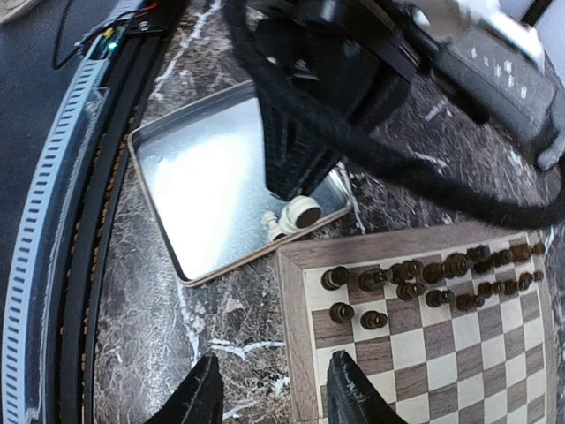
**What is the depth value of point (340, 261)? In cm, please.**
23.5 centimeters

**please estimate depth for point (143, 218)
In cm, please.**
26.6 centimeters

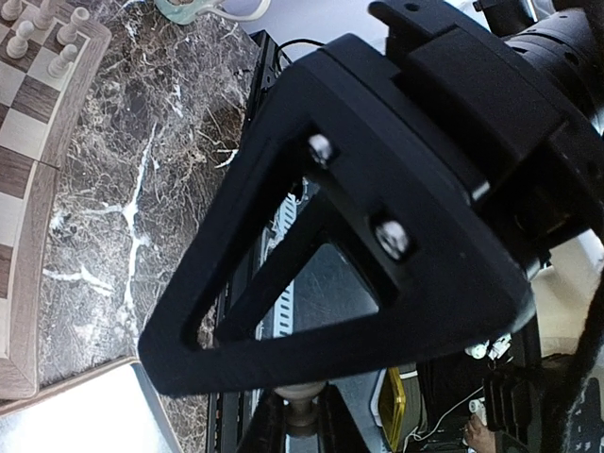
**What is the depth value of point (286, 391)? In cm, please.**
8.1 centimeters

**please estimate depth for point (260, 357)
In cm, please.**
5.9 centimeters

